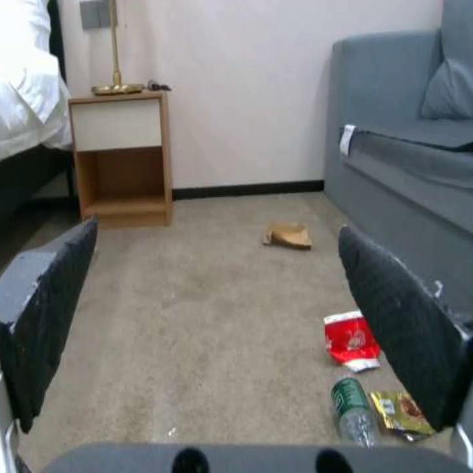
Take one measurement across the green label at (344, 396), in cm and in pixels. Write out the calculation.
Physical span ≈ 5.5 cm
Edges: (333, 401), (363, 390)
Apparent span = √((363 − 333)² + (401 − 390)²) = 32 px
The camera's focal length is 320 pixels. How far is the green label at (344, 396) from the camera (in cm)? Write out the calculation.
Depth = focal length × physical span ÷ apparent span = 320 × 5.5 ÷ 32 = 55.0 cm
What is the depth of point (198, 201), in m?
1.74
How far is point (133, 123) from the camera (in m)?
1.34
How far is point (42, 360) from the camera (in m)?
0.10
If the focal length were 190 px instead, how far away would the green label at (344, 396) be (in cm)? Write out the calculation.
Depth = focal length × physical span ÷ apparent span = 190 × 5.5 ÷ 32 = 32.7 cm
